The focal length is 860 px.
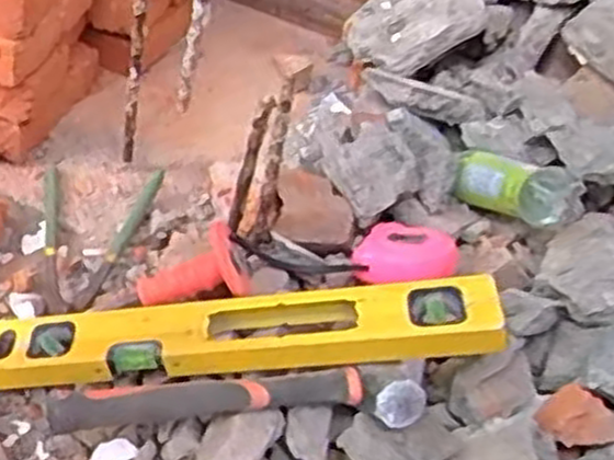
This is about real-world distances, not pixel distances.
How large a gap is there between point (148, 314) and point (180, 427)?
0.340 feet

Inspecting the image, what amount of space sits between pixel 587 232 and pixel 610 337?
6.16 inches

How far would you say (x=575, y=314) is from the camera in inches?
32.63

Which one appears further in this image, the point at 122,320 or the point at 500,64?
the point at 500,64

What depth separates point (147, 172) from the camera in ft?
3.142

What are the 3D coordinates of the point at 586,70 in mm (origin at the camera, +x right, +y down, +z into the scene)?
(296, -174, 1026)

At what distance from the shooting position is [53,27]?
90.7cm

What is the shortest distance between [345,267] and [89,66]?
45.3cm

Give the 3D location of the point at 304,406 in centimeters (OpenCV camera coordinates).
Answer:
(-0.5, 14.5, 71.1)

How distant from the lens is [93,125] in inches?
40.71

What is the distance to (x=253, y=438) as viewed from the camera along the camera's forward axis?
0.688m

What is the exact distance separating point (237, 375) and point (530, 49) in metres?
0.567

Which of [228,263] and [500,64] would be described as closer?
[228,263]

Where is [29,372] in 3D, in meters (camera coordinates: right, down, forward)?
(-0.239, 0.124, 0.706)

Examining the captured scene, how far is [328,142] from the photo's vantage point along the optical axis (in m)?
1.038

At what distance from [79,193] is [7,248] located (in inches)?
3.98

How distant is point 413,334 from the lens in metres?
0.704

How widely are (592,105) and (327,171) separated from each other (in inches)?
11.55

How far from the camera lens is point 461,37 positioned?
103.0 cm

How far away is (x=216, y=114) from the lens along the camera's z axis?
1071mm
